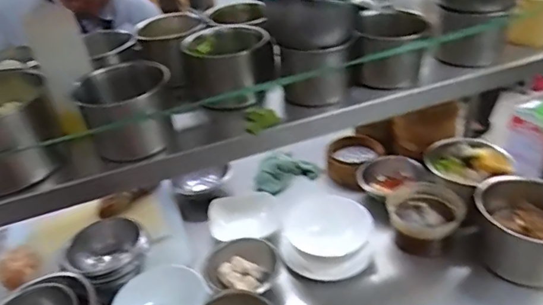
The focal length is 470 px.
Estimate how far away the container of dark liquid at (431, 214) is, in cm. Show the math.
Edges: (386, 209), (467, 209)
Real size ≈ 16.9 cm
Apparent size = 467 − 386 = 81 px
Distance from the camera = focal length × real size / apparent size = 470 × 16.9 / 81 = 98.1 cm
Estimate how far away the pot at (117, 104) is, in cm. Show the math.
Edges: (122, 62), (122, 162)
Real size ≈ 13.4 cm
Apparent size = 162 − 62 = 100 px
Distance from the camera = focal length × real size / apparent size = 470 × 13.4 / 100 = 63.0 cm
